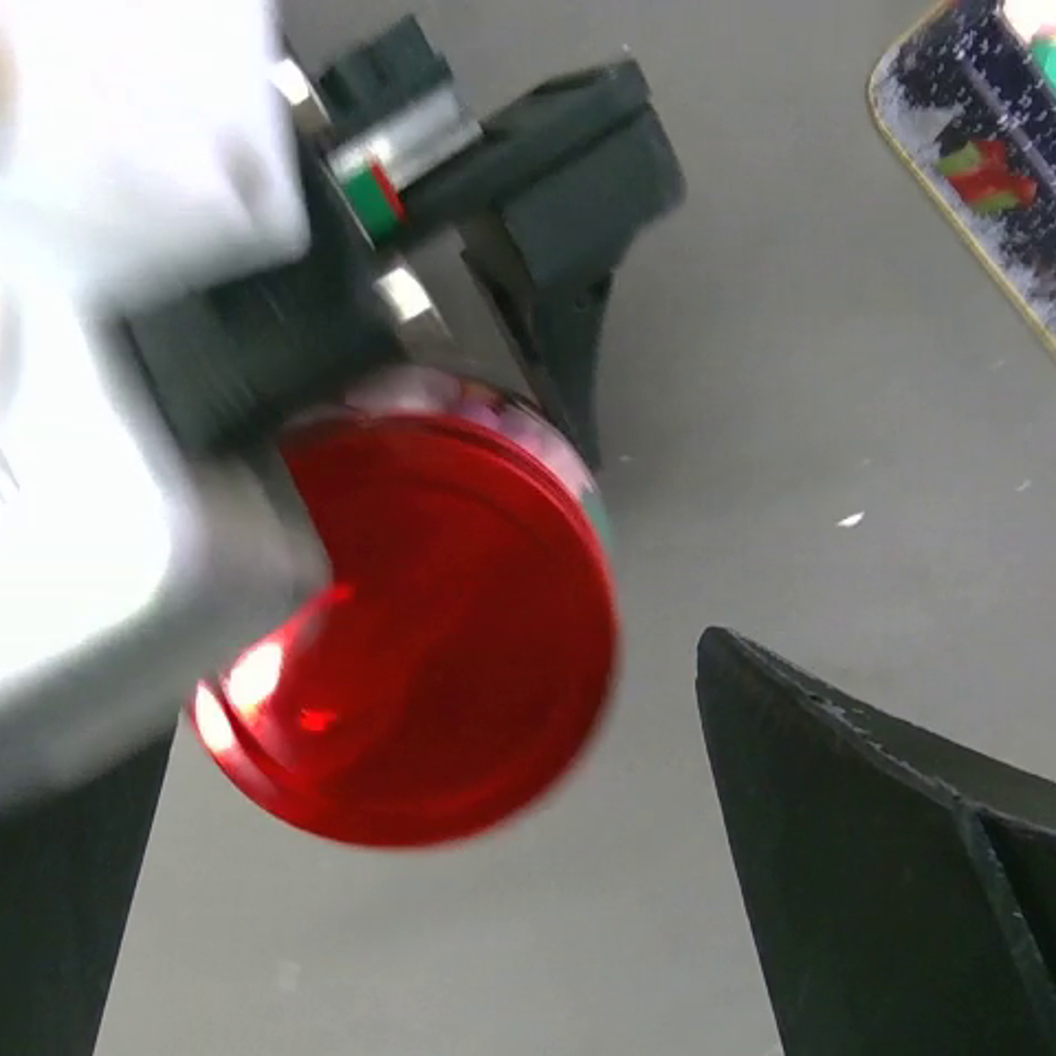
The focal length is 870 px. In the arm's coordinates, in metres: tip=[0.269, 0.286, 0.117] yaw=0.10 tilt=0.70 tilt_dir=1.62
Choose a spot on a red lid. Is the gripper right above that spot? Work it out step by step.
Red lid: at (419, 705)
Going straight down, the gripper lands at: (437, 652)
Error right in the image ≈ -0.003 m
Error up in the image ≈ -0.002 m
Image right, in the arm's axes = (cos(yaw), sin(yaw)) = (cos(0.10), sin(0.10)) = (0.995, 0.100)
Image up, in the arm's axes = (-sin(yaw), cos(yaw)) = (-0.100, 0.995)
Move = error right × image right + error up × image up = -0.003 × (0.995, 0.100) + (-0.002) × (-0.100, 0.995) = (-0.003, -0.002) m
Target = tip + move = (0.269, 0.286) + (-0.003, -0.002) = (0.266, 0.284) m
Length of the move = √((-0.003)² + (-0.002)²) = 0.004 m
Lined up (within 0.02 m)? 0.004 < 0.02, so yes
